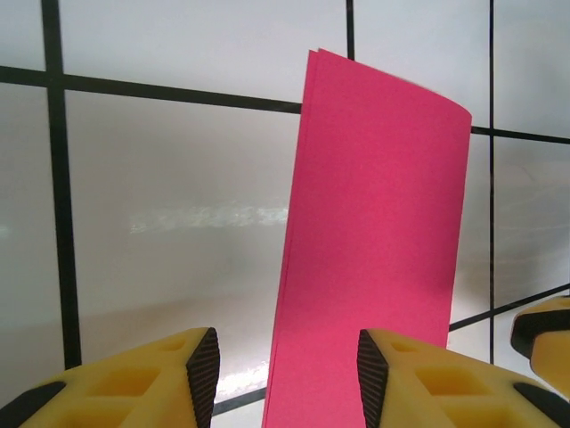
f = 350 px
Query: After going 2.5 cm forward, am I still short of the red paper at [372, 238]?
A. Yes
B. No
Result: A.
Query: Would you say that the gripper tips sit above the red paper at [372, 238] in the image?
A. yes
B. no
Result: B.
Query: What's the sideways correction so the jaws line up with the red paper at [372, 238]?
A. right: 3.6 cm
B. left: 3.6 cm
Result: A.
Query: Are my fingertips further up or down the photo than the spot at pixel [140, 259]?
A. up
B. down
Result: B.
